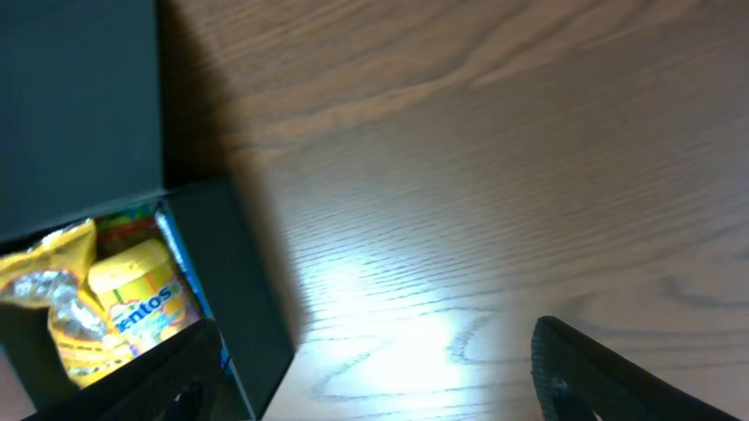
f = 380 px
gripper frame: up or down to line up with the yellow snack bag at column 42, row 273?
Down.
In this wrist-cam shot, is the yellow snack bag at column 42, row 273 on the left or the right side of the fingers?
Left.
